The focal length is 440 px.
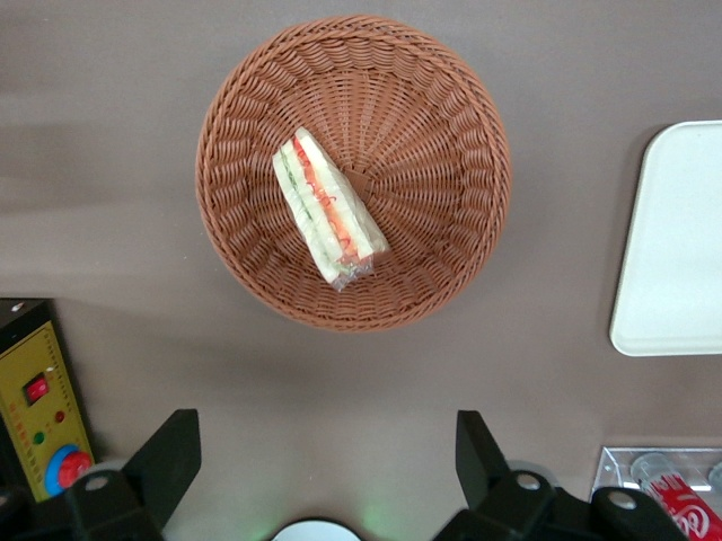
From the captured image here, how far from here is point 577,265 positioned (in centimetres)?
48.5

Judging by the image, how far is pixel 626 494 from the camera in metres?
0.095

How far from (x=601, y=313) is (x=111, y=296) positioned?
57.6 centimetres

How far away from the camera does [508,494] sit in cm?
9.9

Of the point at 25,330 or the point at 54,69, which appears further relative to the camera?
the point at 25,330

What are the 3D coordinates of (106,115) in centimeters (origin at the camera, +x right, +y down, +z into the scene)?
(-25.8, -16.1, 43.5)

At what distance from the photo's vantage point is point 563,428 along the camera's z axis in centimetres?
57.4

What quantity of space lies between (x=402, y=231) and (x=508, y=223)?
0.379ft

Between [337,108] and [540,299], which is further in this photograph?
[540,299]

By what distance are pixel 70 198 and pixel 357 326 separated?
0.338m

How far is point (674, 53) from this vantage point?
15.88 inches

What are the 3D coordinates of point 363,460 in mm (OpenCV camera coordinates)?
(0, 254, 602)

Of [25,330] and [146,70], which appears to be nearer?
[146,70]

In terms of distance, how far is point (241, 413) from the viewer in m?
0.575

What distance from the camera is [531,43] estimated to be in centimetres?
40.2

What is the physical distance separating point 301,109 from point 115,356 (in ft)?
1.258

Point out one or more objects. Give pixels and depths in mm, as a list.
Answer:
- sandwich (328, 220): 369 mm
- basket (440, 135): 423 mm
- tray (677, 237): 470 mm

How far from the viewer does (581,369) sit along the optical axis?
538 millimetres
